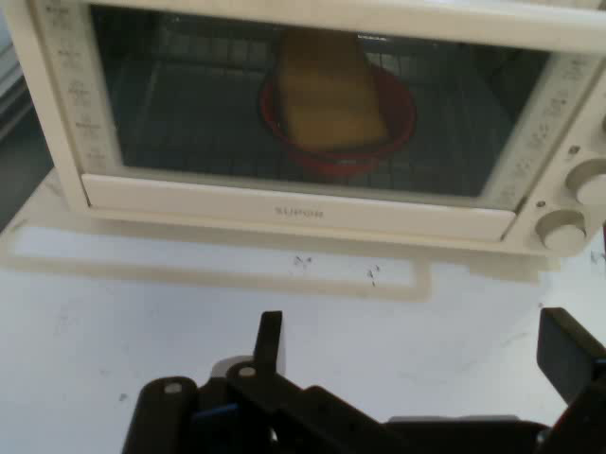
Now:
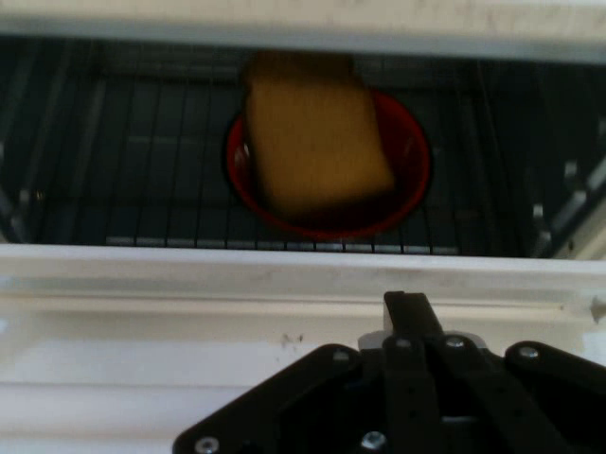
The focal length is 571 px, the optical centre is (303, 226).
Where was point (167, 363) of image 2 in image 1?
[202, 269]
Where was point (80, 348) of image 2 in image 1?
[134, 254]
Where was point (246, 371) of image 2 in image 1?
[266, 278]
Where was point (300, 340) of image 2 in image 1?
[309, 260]
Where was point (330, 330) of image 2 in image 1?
[334, 254]
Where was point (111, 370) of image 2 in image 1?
[158, 270]
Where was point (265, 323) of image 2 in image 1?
[282, 246]
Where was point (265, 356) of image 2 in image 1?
[281, 269]
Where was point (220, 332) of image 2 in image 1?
[245, 250]
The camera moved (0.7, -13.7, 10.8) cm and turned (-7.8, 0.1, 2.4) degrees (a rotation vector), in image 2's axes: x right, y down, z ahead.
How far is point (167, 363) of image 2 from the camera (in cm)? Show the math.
In image 1: (202, 269)
Lens distortion: small
Corrected for the turn = (202, 269) rotated by (7.8, -0.1, -2.4) degrees = (201, 195)
Disparity in y = 195 - 363 = -168 px
Pixels from centre = 195 - 226 = -31 px
Depth = (focal length × move down - pixels from centre × move ahead) / disparity = (571 × (-13.7) - (-31) × 10.8) / (-168) = (-7822.7 - (-334.8)) / (-168) = -7487.9 / (-168) = 44.6 cm
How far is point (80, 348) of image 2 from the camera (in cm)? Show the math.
In image 1: (134, 254)
Lens distortion: small
Corrected for the turn = (134, 254) rotated by (7.8, -0.1, -2.4) degrees = (132, 183)
Disparity in y = 183 - 348 = -165 px
Pixels from centre = 183 - 226 = -43 px
Depth = (focal length × move down - pixels from centre × move ahead) / disparity = (571 × (-13.7) - (-43) × 10.8) / (-165) = (-7822.7 - (-464.4)) / (-165) = -7358.3 / (-165) = 44.6 cm
